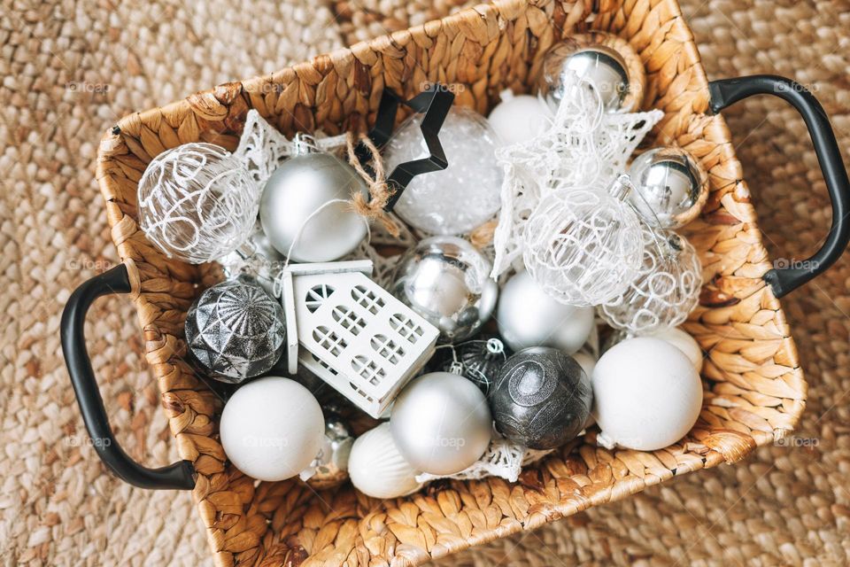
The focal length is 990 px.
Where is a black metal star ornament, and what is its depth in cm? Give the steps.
Pixel: (428, 128)
Opposite edges: (383, 209), (436, 83)
Size in the image = √((436 − 383)² + (209 − 83)²) = 137 px
Physical size ≈ 9.6 cm
Distance from the camera = focal length × physical size / size in the image = 990 × 9.6 / 137 = 69.4 cm
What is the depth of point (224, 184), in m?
0.667
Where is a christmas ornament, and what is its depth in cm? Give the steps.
Pixel: (564, 163)
Opposite edges: (493, 237), (658, 110)
Size in the image = √((658 − 493)² + (237 − 110)²) = 208 px
Physical size ≈ 15.3 cm
Distance from the camera = focal length × physical size / size in the image = 990 × 15.3 / 208 = 72.8 cm
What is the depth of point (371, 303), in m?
0.694
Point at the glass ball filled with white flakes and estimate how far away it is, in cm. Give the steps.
Pixel: (452, 183)
Opposite edges: (446, 234), (453, 106)
Size in the image = √((453 − 446)² + (234 − 106)²) = 128 px
Physical size ≈ 9.7 cm
Distance from the camera = focal length × physical size / size in the image = 990 × 9.7 / 128 = 75.0 cm
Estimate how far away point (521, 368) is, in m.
0.684
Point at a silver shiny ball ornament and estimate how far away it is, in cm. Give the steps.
Pixel: (312, 207)
Opposite edges: (310, 149), (315, 261)
Size in the image = √((315 − 310)² + (261 − 149)²) = 112 px
Physical size ≈ 7.9 cm
Distance from the camera = focal length × physical size / size in the image = 990 × 7.9 / 112 = 69.8 cm
